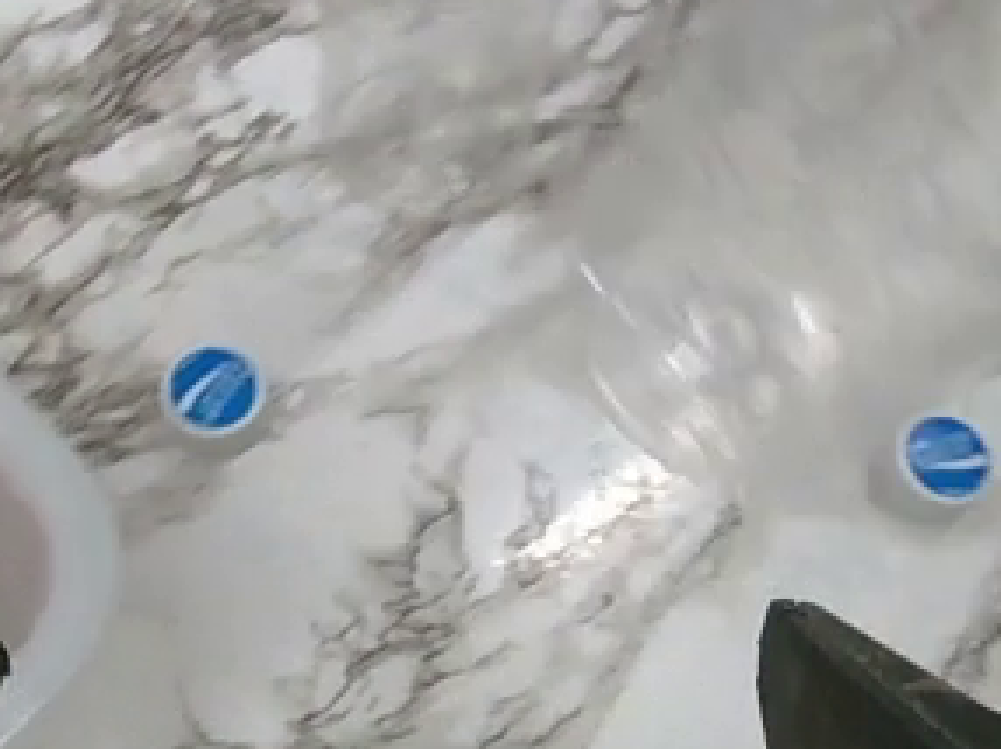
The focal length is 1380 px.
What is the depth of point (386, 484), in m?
0.388
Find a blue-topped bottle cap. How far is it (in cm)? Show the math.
Location: (215, 390)
Edge pixels: (162, 395), (264, 395)
Size in pixels = 264 - 162 = 102 px
Actual size ≈ 2.8 cm
Depth = focal length × actual size / size in pixels = 1380 × 2.8 / 102 = 37.9 cm
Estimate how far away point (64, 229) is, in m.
0.409
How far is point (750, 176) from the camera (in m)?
0.433
